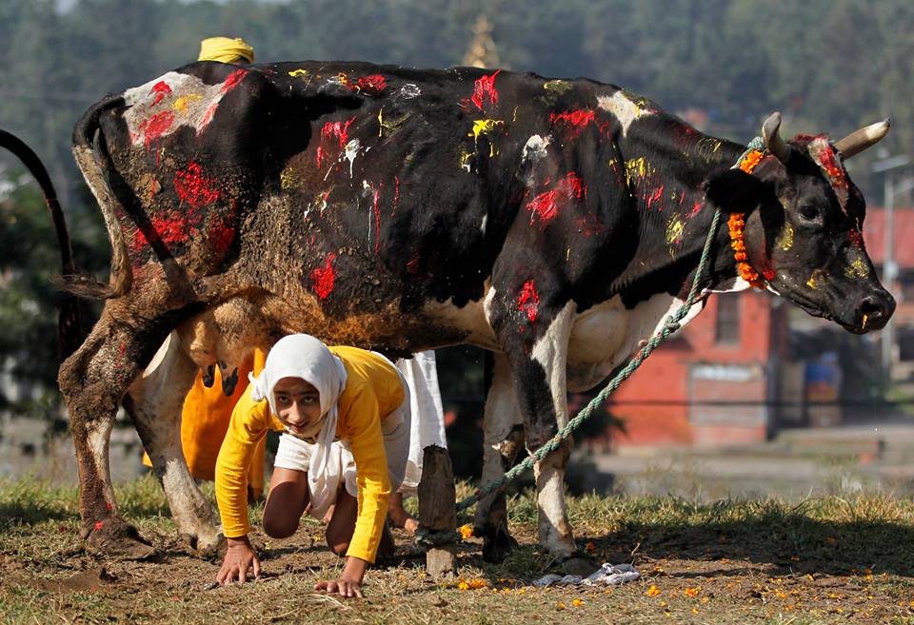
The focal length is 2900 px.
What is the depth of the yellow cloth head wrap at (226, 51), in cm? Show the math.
Opposite edges: (199, 47), (254, 52)
Physical size ≈ 30.5 cm
Size in the image = √((254 − 199)² + (52 − 47)²) = 55 px
Depth = focal length × physical size ÷ size in the image = 2900 × 30.5 ÷ 55 = 1608.2 cm
